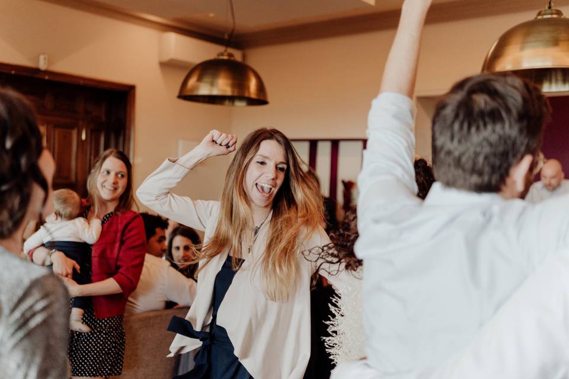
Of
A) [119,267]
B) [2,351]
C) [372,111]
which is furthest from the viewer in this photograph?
[119,267]

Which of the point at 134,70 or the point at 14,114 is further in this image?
the point at 134,70

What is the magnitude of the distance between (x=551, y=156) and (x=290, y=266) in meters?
3.76

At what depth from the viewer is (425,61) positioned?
211 inches

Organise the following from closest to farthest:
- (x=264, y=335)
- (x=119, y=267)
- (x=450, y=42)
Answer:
(x=264, y=335) → (x=119, y=267) → (x=450, y=42)

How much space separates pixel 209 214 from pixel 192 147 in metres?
4.15

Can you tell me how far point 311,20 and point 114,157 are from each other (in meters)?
3.65

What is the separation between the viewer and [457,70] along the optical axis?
5.17 meters

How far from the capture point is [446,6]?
17.1 feet

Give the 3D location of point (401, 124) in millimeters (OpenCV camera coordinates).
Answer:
(204, -113, 1056)

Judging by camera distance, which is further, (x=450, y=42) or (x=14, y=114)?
(x=450, y=42)

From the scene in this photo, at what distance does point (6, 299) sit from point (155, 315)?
7.57 feet

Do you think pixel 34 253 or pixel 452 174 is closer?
pixel 452 174

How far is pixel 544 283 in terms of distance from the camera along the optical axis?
2.78 feet

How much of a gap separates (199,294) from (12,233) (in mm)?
1371

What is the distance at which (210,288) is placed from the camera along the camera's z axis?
226 cm

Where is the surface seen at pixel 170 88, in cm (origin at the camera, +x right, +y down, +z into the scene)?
(-118, -104, 625)

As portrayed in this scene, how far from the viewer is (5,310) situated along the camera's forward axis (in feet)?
2.87

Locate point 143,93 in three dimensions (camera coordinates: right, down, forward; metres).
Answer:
(-1.40, -0.96, 6.01)

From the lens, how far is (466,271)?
886 millimetres

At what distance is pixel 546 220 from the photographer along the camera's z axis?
0.85 m

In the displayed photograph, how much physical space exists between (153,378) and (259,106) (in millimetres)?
4022

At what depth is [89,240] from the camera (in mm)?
2844
